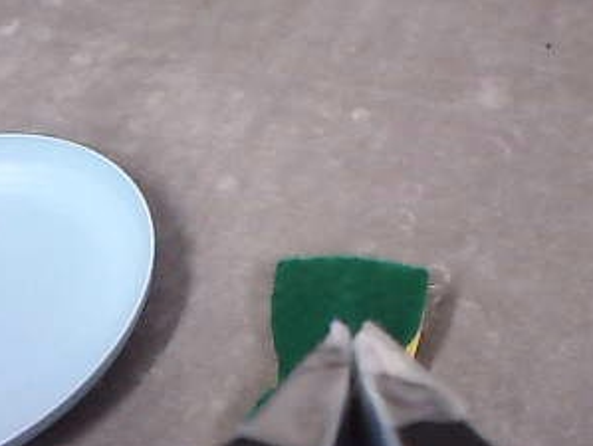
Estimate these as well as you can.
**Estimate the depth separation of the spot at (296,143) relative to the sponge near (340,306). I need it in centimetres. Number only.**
12.1

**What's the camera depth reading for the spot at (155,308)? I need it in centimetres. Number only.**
42.5

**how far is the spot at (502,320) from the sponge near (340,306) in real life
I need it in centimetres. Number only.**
7.9

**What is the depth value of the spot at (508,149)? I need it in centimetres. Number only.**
46.3

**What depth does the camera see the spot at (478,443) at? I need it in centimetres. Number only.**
9.6

